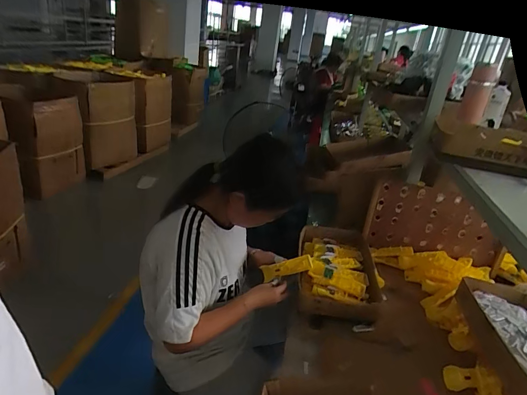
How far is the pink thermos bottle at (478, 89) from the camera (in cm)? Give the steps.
Edge pixels: (489, 63), (466, 123)
Physical size: about 20.9 cm
Size in pixels = sqrt((489 - 466)^2 + (123 - 63)^2) = 64 px
Focal length: about 370 px
Depth = focal length * physical size / size in pixels = 370 * 20.9 / 64 = 120.8 cm
